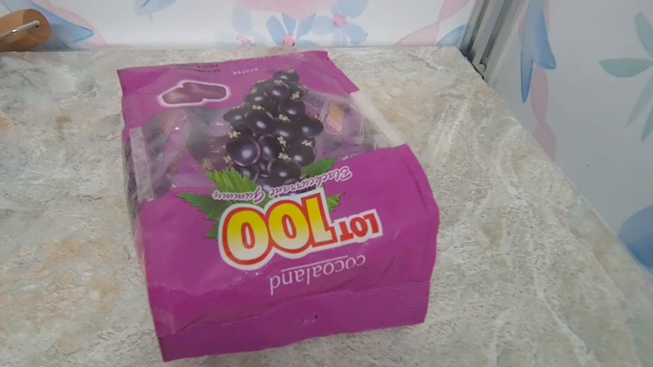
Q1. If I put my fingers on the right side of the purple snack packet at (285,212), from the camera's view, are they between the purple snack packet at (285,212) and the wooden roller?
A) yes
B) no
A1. B

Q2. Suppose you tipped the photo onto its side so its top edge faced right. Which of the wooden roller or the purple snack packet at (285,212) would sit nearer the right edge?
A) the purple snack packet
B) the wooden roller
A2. B

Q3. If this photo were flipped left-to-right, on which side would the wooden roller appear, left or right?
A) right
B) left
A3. A

